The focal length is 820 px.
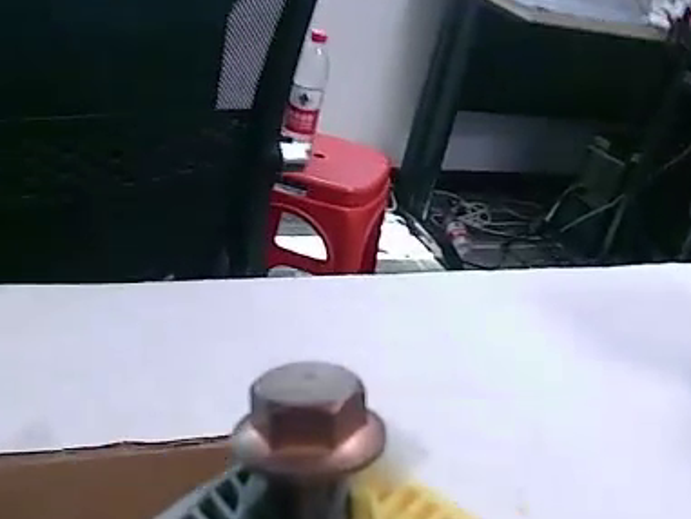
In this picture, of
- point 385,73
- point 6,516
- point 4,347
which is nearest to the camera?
point 6,516

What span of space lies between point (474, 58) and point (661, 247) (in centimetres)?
73.7

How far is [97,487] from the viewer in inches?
13.19

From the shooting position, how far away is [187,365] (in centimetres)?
47.2

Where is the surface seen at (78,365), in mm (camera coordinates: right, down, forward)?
(-149, 59, 455)

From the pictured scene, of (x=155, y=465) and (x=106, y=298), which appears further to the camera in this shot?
(x=106, y=298)

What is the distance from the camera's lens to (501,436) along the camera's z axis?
46.3 centimetres

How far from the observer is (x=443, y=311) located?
1.944 feet

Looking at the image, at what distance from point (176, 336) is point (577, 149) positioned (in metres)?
2.303

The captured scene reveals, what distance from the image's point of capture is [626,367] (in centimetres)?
57.0

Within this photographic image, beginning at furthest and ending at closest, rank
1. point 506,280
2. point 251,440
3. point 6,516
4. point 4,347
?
point 506,280 → point 4,347 → point 6,516 → point 251,440

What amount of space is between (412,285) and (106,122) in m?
0.367

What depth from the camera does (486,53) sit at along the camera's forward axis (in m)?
2.266

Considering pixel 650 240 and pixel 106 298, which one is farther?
pixel 650 240

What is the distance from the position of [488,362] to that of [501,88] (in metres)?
1.905

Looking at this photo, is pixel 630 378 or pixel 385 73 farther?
pixel 385 73

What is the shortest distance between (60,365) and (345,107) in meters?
1.917

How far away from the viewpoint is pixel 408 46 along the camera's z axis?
229.7cm

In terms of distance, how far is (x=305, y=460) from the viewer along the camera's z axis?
115 millimetres

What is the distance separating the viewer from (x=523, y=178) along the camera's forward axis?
2.614 meters

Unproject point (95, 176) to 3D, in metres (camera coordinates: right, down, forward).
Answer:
(-0.248, -0.081, 0.820)

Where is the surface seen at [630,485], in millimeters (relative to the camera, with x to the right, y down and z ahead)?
(157, 124, 446)

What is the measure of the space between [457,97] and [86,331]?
1.930 metres
